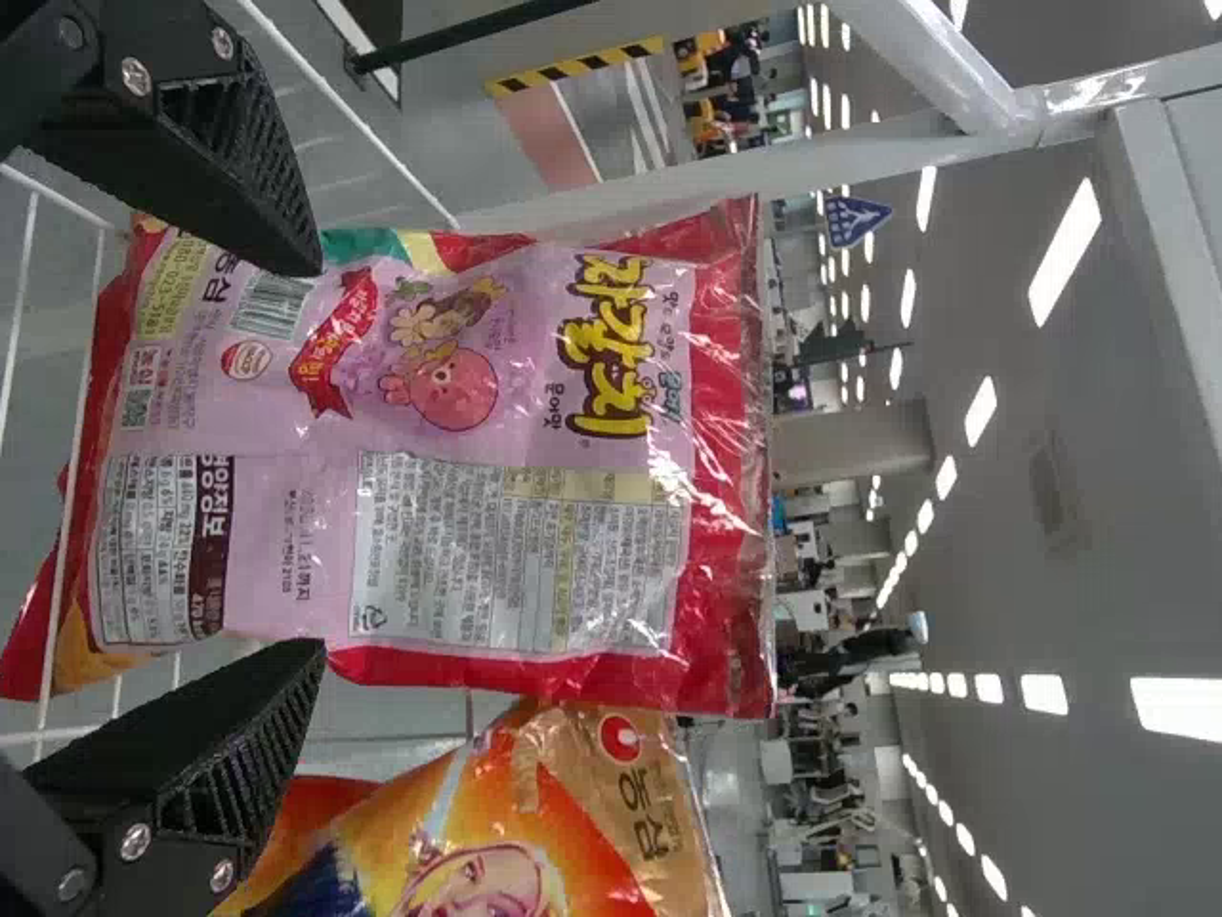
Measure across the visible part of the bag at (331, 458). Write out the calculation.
True span ≈ 21.6 cm
Edge pixels: (81, 458), (764, 458)
Apparent span = 764 − 81 = 683 px
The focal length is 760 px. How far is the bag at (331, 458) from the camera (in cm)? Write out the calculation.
Depth = focal length × true span / apparent span = 760 × 21.6 / 683 = 24.0 cm
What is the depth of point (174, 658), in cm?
26.7
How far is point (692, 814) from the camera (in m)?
0.233
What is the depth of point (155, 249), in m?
0.237
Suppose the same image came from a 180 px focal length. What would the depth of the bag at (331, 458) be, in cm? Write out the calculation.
Depth = focal length × true span / apparent span = 180 × 21.6 / 683 = 5.7 cm
